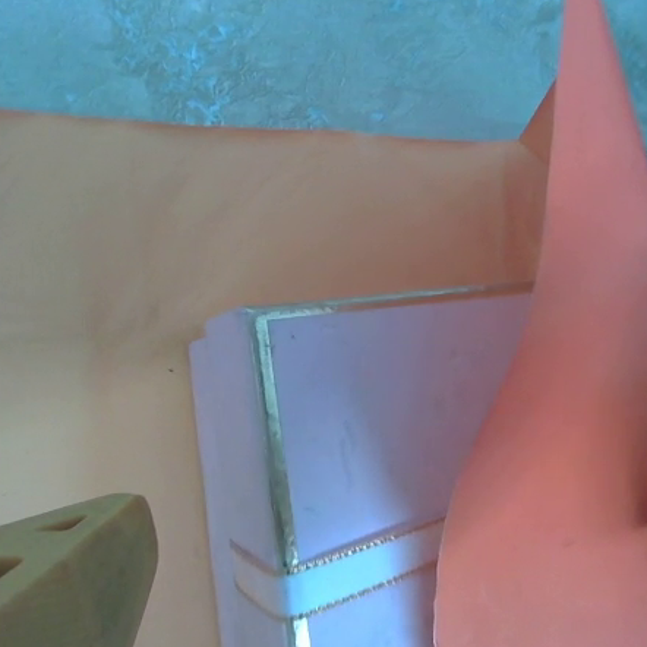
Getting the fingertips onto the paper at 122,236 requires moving eight centimetres left, two centimetres up and nine centimetres forward.
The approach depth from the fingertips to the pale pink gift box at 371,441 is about three centimetres.
